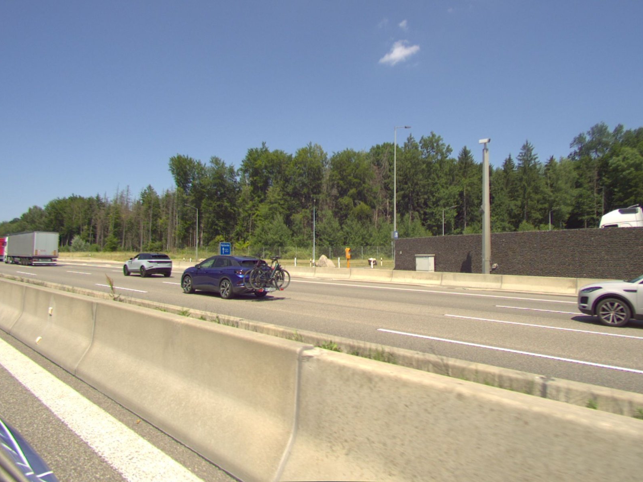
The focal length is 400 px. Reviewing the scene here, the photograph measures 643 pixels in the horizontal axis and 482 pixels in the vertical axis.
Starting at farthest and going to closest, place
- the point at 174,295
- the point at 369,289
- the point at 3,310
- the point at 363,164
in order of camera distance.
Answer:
the point at 363,164 → the point at 369,289 → the point at 174,295 → the point at 3,310

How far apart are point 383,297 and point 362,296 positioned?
94cm

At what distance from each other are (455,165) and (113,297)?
74434 mm

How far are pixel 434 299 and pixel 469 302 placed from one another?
1632 mm

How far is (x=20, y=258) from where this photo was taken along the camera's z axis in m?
51.9

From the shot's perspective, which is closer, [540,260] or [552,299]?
[552,299]

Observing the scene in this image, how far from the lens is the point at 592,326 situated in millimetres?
10065

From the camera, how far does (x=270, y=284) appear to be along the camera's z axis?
13.6 m

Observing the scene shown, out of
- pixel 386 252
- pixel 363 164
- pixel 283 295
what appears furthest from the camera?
pixel 363 164

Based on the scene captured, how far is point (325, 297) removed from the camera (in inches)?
522

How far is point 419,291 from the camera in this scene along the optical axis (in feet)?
70.0

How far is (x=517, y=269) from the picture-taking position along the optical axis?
80.5 feet

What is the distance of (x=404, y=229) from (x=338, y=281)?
59332mm

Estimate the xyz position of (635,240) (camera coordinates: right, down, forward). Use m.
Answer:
(16.40, -0.02, 20.58)

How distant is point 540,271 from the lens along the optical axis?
2363 centimetres

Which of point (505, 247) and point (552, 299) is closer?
point (552, 299)

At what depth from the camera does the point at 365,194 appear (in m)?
75.2

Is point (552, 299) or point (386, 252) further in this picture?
point (386, 252)

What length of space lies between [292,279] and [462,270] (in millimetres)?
18120

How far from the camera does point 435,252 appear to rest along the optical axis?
95.6 feet

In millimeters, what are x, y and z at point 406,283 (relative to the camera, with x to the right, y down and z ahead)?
(5376, 2609, 25322)

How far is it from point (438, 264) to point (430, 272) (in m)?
0.92

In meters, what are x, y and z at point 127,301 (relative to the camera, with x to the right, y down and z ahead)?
(-6.95, 2.09, 14.54)
